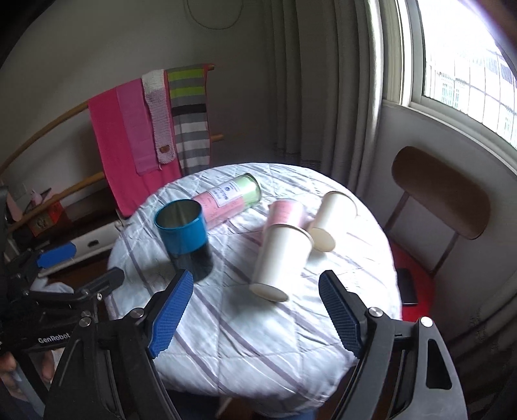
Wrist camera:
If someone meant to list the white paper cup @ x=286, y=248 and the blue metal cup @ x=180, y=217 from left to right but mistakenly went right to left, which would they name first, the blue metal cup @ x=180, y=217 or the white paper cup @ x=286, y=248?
The white paper cup

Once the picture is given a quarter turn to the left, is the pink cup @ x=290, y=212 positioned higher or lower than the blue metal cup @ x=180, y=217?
Higher

